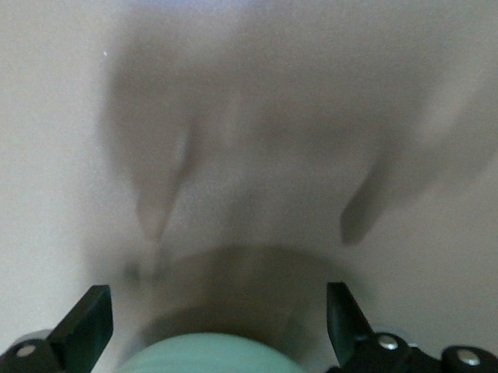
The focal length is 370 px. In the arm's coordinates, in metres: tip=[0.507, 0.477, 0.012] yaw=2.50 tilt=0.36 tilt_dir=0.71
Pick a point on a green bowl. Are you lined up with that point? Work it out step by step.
Green bowl: at (211, 362)
Going straight down, the gripper lands at: (223, 273)
Gap right in the image ≈ -0.002 m
Gap up in the image ≈ -0.020 m
Image right, in the arm's axes = (cos(yaw), sin(yaw)) = (cos(2.50), sin(2.50)) = (-0.801, 0.598)
Image up, in the arm's axes = (-sin(yaw), cos(yaw)) = (-0.598, -0.801)
Move = gap right · image right + gap up · image up = -0.002 · (-0.801, 0.598) + (-0.020) · (-0.598, -0.801) = (0.014, 0.015) m
Target = tip + move = (0.507, 0.477) + (0.014, 0.015) = (0.521, 0.492) m
Length of the move = √(0.014² + 0.015²) = 0.021 m
Lined up (within 0.02 m)? 0.021 ≥ 0.02, so no
